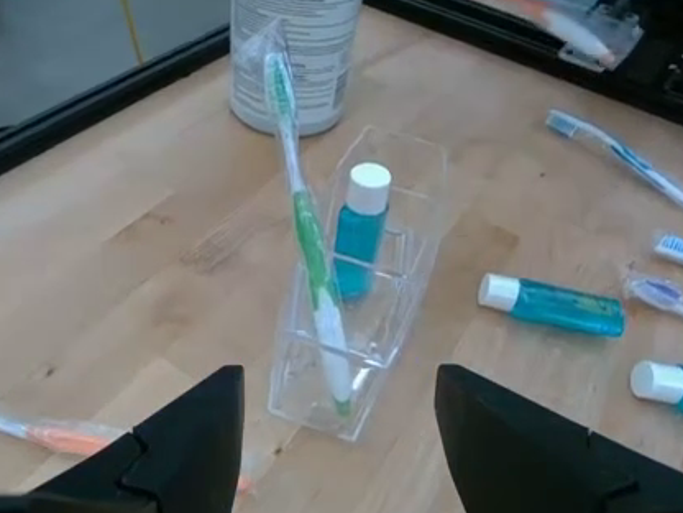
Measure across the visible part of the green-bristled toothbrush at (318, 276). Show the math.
Physical size ≈ 18.8 cm
Edges: (272, 53), (348, 415)
Size in pixels = √((348 − 272)² + (415 − 53)²) = 370 px
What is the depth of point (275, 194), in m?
0.417
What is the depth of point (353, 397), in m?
0.308
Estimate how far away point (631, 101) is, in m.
0.559
